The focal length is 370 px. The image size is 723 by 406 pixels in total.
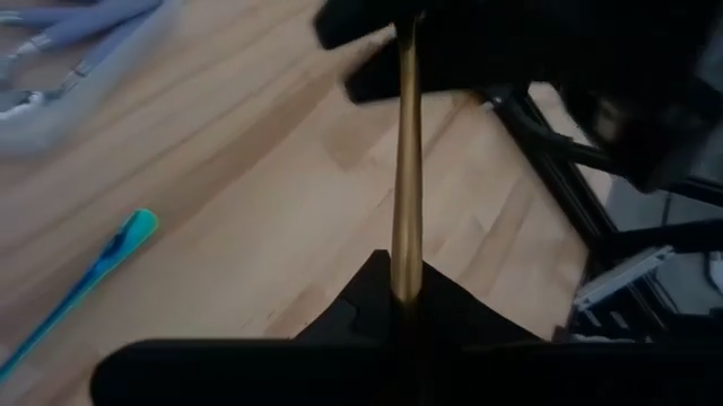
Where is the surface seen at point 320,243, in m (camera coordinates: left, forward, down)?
(0.041, 0.343, 0.034)

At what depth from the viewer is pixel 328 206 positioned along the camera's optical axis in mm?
356

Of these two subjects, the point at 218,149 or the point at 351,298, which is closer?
the point at 351,298

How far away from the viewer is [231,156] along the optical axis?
31.2cm

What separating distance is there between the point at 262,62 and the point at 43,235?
22.1 centimetres

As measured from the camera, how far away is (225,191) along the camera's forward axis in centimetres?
30.4

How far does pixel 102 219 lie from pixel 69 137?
0.202 feet

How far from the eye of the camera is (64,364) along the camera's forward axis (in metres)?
0.228

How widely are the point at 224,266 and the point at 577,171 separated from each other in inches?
22.10

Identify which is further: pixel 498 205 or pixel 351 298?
pixel 498 205

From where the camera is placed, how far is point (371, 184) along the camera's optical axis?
38.9 cm

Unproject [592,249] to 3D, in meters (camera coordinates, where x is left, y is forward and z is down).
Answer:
(-0.385, 0.610, 0.073)

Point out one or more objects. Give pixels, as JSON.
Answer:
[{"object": "gold spoon", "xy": [407, 169]}]

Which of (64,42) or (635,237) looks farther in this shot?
(635,237)

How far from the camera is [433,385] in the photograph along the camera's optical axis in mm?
69

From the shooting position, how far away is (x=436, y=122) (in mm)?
464

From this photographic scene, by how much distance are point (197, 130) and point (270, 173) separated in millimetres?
69

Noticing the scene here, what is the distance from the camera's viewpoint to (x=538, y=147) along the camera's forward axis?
53.9cm
